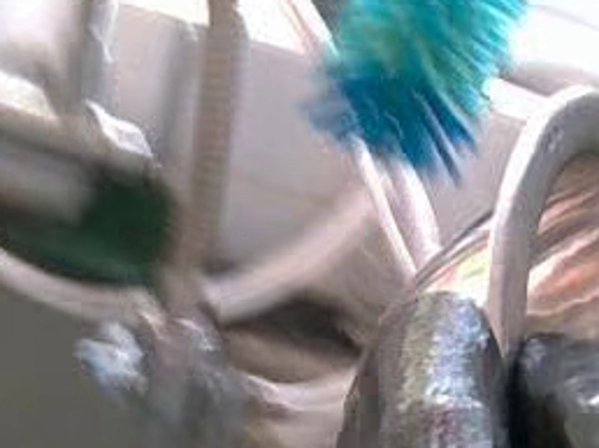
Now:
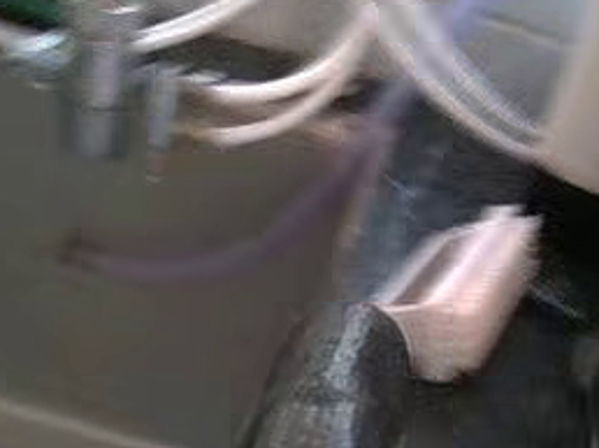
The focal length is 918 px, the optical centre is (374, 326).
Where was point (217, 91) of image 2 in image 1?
[281, 398]
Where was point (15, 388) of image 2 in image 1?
out of view
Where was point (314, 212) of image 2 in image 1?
out of view
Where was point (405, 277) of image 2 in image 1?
out of view
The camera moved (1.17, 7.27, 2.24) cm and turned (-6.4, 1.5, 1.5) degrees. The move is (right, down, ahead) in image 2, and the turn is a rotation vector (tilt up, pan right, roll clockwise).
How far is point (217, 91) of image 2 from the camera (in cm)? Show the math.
Match in image 1: (281, 398)
Lens distortion: small
Corrected for the turn = (281, 398) rotated by (6.4, -1.5, -1.5) degrees = (257, 298)
Shift in y = 298 − 91 = 207 px
Pixels from centre = 298 − 326 = -28 px
Depth = (focal length × move down − pixels from centre × move ahead) ÷ shift = (918 × 7.27 − (-28) × 2.24) ÷ 207 = (6673.86 − (-62.72)) ÷ 207 = 6736.58 ÷ 207 = 32.5 cm
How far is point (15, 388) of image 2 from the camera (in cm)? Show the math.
Match in image 1: out of view, so can't triangulate
Depth ≈ 53.2 cm
